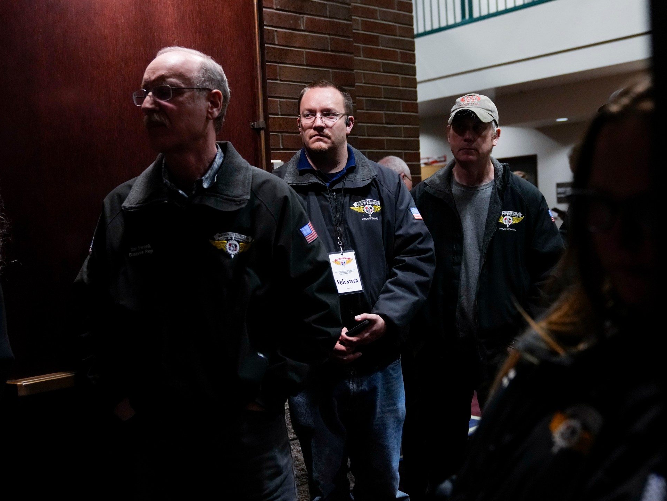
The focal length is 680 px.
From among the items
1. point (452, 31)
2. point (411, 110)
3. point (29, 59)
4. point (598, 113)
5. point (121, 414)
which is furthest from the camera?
point (452, 31)

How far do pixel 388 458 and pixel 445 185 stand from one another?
53.0 inches

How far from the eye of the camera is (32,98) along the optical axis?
2888mm

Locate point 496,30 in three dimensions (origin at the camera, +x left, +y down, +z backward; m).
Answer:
(-2.62, -3.54, -10.96)

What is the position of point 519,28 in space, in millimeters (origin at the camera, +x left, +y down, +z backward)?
(-2923, -3472, -10687)

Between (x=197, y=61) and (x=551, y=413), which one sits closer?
(x=551, y=413)

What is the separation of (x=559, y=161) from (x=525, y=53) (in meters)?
3.43

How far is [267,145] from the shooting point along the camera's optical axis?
12.4 ft

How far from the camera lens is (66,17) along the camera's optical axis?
300 centimetres

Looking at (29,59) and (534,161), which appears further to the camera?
(534,161)

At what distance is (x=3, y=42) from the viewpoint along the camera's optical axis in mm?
2819

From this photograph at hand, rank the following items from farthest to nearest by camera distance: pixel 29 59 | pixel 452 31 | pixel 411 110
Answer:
pixel 452 31
pixel 411 110
pixel 29 59

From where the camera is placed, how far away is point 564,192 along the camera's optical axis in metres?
12.7

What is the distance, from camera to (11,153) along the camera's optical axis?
111 inches

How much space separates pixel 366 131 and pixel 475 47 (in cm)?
740

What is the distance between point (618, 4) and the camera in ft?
31.3

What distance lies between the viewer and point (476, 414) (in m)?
5.37

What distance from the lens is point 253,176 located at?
2427 millimetres

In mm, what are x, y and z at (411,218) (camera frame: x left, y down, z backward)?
(-360, -147, -3157)

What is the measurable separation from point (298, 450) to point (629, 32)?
845 cm

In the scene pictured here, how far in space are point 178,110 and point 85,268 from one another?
0.67m

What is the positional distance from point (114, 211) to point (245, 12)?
1.71 metres
